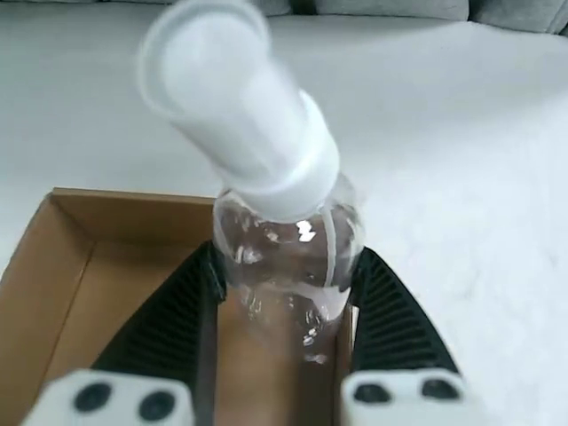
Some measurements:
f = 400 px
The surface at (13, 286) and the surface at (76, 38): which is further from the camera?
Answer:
The surface at (76, 38).
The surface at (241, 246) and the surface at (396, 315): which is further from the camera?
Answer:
The surface at (241, 246).
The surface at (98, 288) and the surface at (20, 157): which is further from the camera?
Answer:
The surface at (20, 157).
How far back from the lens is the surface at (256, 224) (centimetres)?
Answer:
Roughly 11.8 cm.
